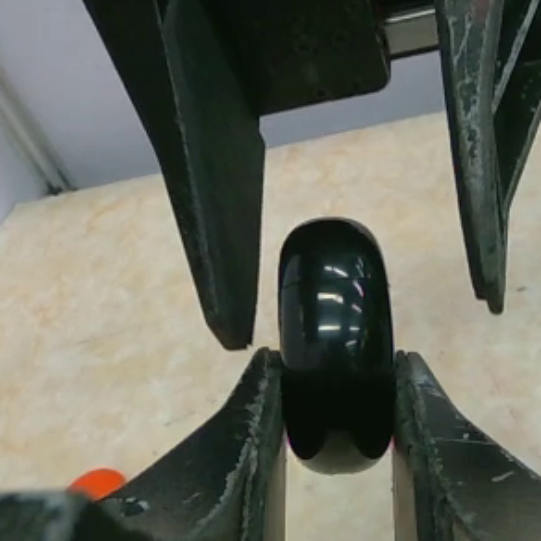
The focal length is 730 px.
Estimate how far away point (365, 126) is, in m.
0.76
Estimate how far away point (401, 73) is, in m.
0.78
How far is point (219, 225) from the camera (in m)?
0.15
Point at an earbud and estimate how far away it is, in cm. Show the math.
Position in the image: (334, 288)
Endpoints: (331, 219), (341, 470)
Apparent size = √((341 - 331)² + (470 - 219)²) = 251 px
Real size ≈ 4.6 cm
Distance = focal length · real size / apparent size = 730 · 4.6 / 251 = 13.4 cm
